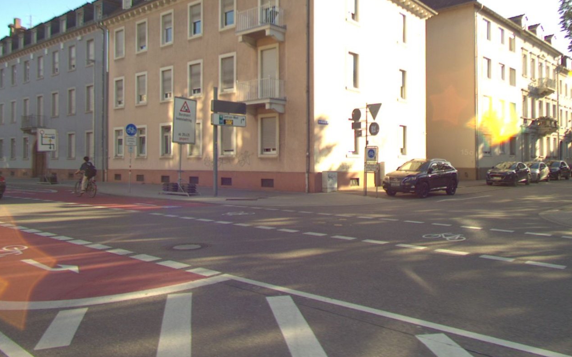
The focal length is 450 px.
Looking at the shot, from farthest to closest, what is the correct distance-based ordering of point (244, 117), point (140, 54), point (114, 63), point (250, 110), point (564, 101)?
1. point (564, 101)
2. point (114, 63)
3. point (140, 54)
4. point (250, 110)
5. point (244, 117)

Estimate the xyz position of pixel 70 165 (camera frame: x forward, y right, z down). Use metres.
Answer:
(36.32, -16.79, -1.01)

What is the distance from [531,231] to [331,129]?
13.1 m

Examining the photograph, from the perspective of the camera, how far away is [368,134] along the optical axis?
78.8 feet

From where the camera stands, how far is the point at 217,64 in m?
24.9

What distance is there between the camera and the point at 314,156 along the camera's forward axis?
20563 millimetres

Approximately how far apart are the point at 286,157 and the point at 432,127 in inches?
719

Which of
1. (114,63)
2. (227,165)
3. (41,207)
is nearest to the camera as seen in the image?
(41,207)

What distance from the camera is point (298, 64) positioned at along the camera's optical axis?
68.7 feet

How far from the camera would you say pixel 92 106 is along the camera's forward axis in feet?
113

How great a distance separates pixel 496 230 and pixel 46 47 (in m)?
39.9

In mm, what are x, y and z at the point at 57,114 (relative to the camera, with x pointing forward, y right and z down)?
(37652, -18588, -5162)

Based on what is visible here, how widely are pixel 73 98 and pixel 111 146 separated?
7081mm

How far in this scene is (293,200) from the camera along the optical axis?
17.8 metres

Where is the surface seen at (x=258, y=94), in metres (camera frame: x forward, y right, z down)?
(22.69, -1.37, -4.13)

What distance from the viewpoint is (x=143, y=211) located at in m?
13.6

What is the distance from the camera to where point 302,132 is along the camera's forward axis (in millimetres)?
20959

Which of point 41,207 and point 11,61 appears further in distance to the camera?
point 11,61

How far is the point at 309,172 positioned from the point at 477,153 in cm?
1815

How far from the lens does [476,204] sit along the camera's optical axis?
16.4 metres

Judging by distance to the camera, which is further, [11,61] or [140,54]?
[11,61]

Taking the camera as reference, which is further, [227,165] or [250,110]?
[227,165]

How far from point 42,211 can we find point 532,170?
99.5 ft
